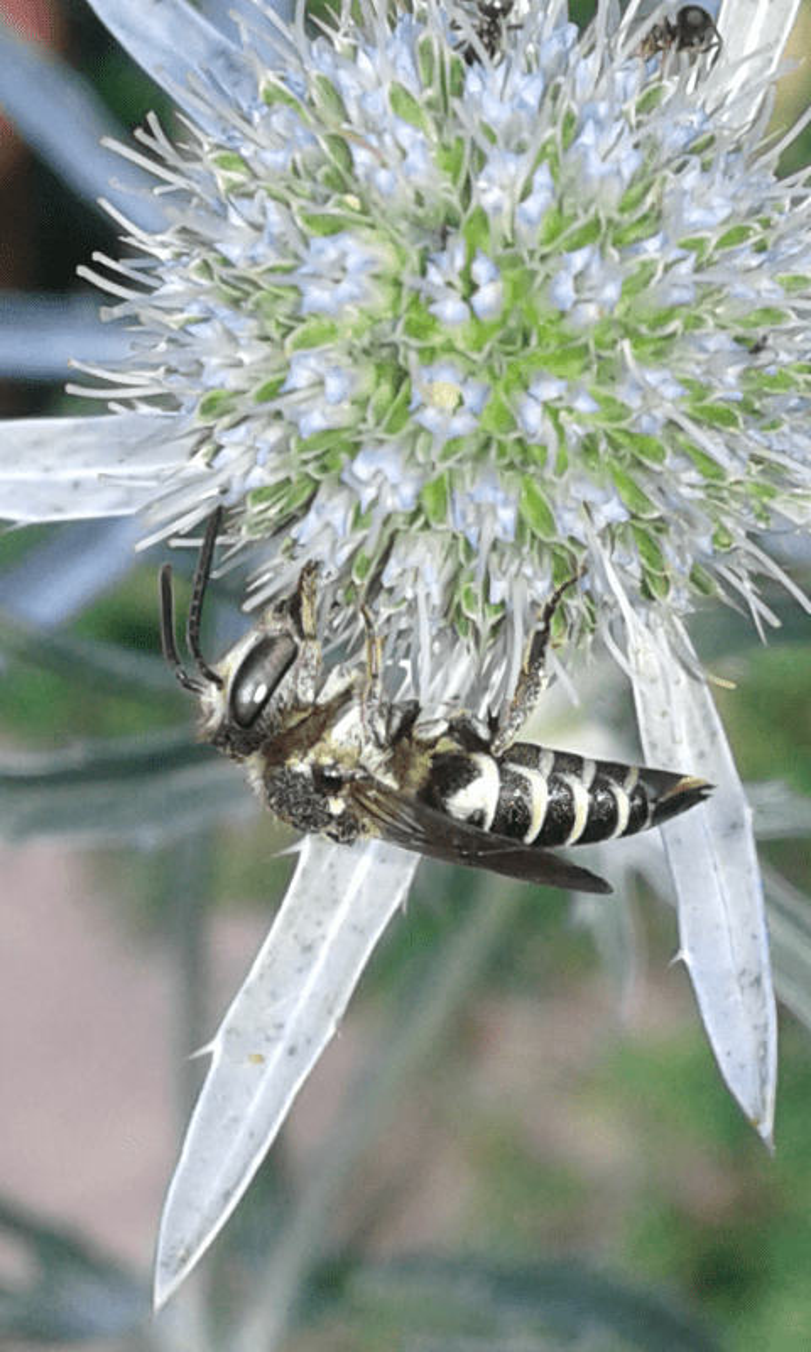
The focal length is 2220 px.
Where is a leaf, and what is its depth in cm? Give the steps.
Location: (710, 869)
Opposite edges: (659, 626), (766, 1138)
Apparent size = √((766 - 659)² + (1138 - 626)²) = 523 px
Real size ≈ 1.1 cm
Distance = focal length · real size / apparent size = 2220 · 1.1 / 523 = 4.7 cm
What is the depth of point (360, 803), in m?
0.045
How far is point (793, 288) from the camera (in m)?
0.045
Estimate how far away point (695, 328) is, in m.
0.044
